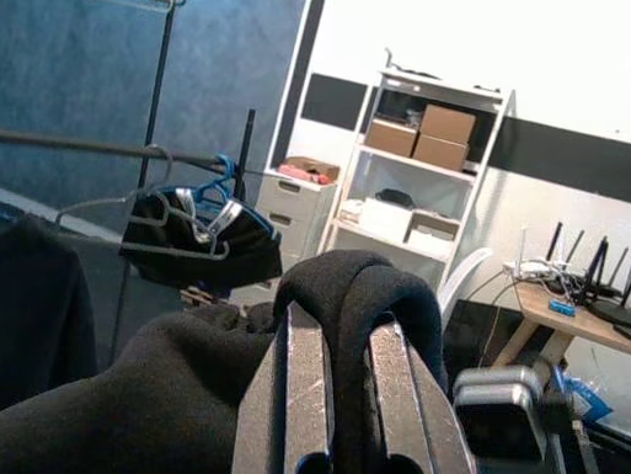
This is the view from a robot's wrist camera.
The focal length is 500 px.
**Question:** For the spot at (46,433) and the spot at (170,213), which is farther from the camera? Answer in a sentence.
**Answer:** From the camera's viewpoint, the farther of the spot at (46,433) and the spot at (170,213) is the spot at (170,213).

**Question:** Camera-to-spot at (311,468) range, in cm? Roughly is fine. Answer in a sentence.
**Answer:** The range from the camera to the spot at (311,468) is 7 centimetres.

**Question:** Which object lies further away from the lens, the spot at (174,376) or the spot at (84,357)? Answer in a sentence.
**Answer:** In terms of distance to the camera, between the spot at (174,376) and the spot at (84,357) the larger belongs to the spot at (84,357).

